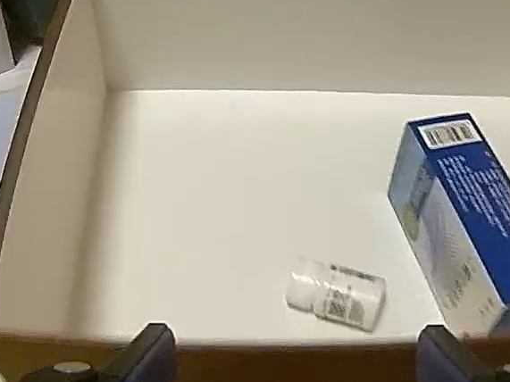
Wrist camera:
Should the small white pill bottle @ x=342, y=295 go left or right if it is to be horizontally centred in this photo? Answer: left
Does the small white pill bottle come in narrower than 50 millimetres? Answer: yes
